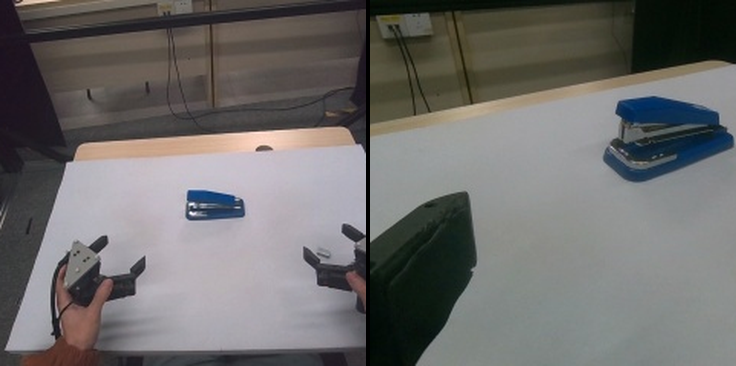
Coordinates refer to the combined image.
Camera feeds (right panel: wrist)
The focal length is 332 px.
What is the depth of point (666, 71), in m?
0.637
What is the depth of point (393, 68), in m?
1.224
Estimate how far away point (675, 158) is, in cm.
30.0
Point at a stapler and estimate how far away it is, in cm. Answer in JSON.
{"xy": [667, 136], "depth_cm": 30.4}
